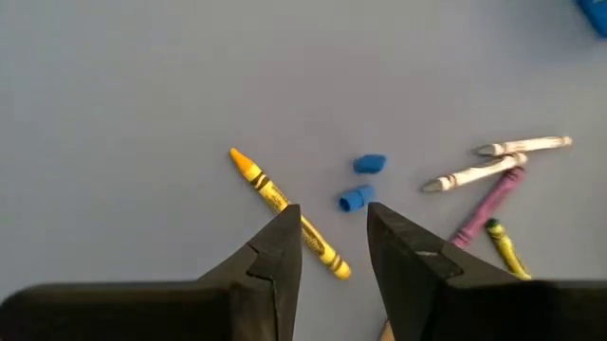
How far forward must the end effector still travel before its fingertips draw even with the purple crayon at (x=513, y=176) (centimeters)? -> I'd say 10.8 centimetres.
How far do I shift left or right to line up with the purple crayon at (x=513, y=176) (centimeters)? -> Maybe 14.1 centimetres to the right.
how far in front of the tool tip is the yellow crayon at (x=253, y=174), along the approach
[centimeters] -> That'd be 5.2 centimetres.
How much lateral travel brings the tool tip in line with the yellow crayon at (x=253, y=174) (centimeters)? -> From here, 3.6 centimetres to the left.
